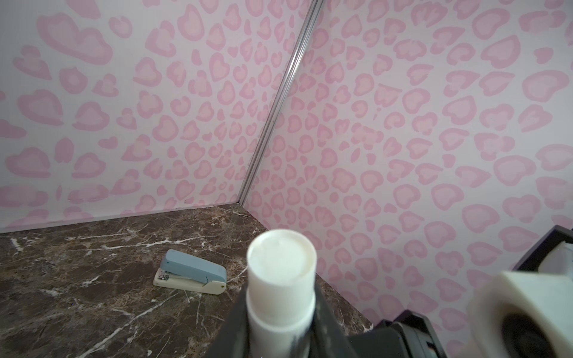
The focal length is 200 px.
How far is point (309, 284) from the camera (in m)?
0.064
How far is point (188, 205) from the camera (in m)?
0.752
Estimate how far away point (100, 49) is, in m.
0.409
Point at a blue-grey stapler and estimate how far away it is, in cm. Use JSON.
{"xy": [186, 272], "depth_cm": 42.9}
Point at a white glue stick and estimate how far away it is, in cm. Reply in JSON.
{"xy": [281, 252], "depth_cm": 6.6}
